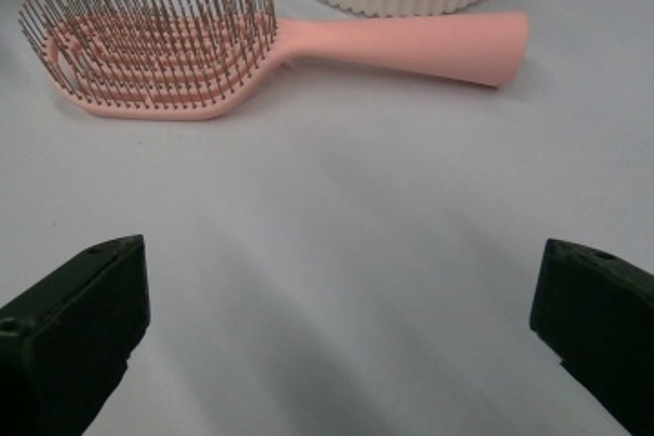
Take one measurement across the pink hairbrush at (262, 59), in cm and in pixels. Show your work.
Physical size ≈ 21.8 cm
Edge pixels: (40, 59), (522, 59)
Apparent size = 522 − 40 = 482 px
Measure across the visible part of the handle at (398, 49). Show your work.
Physical size ≈ 9.9 cm
Edge pixels: (287, 49), (524, 49)
Apparent size = 524 − 287 = 237 px
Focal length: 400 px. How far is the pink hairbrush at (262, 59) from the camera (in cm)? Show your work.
Distance from the camera = focal length × physical size ÷ apparent size = 400 × 21.8 ÷ 482 = 18.1 cm
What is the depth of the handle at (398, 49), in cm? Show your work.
Distance from the camera = focal length × physical size ÷ apparent size = 400 × 9.9 ÷ 237 = 16.7 cm
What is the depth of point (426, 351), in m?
0.128
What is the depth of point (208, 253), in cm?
15.3
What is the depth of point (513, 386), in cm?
12.1
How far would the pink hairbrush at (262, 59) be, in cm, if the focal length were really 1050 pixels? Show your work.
Distance from the camera = focal length × physical size ÷ apparent size = 1050 × 21.8 ÷ 482 = 47.5 cm
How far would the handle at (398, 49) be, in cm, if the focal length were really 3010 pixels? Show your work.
Distance from the camera = focal length × physical size ÷ apparent size = 3010 × 9.9 ÷ 237 = 125.7 cm
